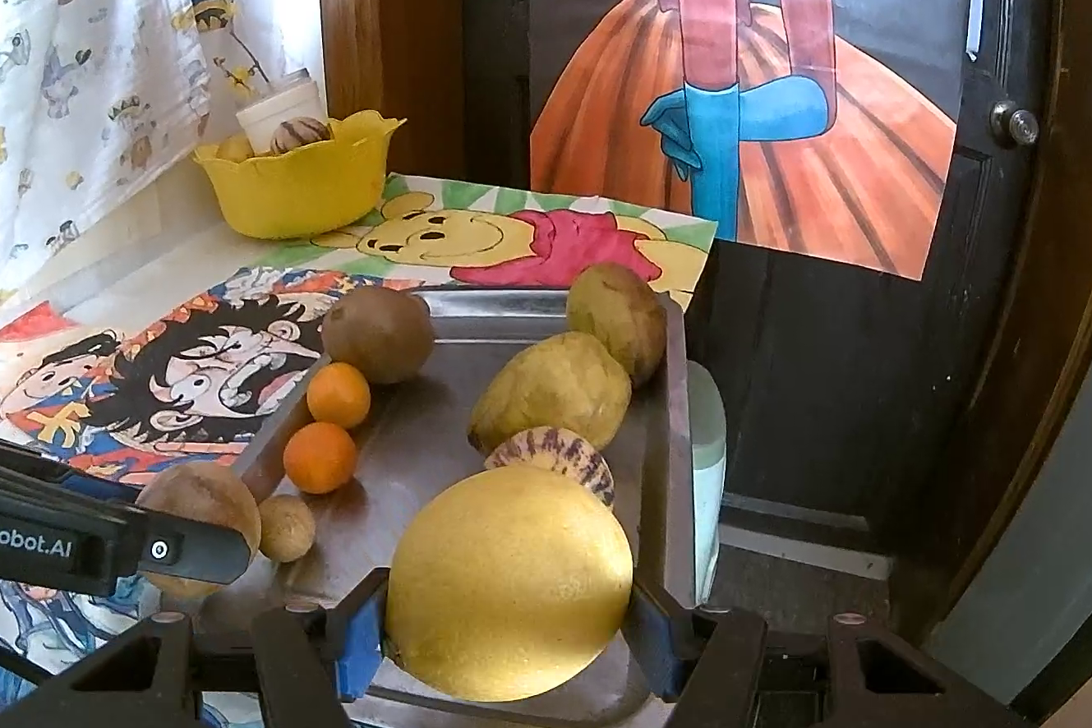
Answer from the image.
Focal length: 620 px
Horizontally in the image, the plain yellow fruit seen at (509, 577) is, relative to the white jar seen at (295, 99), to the right.
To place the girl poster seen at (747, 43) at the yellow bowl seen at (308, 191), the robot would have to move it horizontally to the left in the image.
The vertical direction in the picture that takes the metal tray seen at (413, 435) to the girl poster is up.
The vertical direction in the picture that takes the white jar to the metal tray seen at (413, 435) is down.
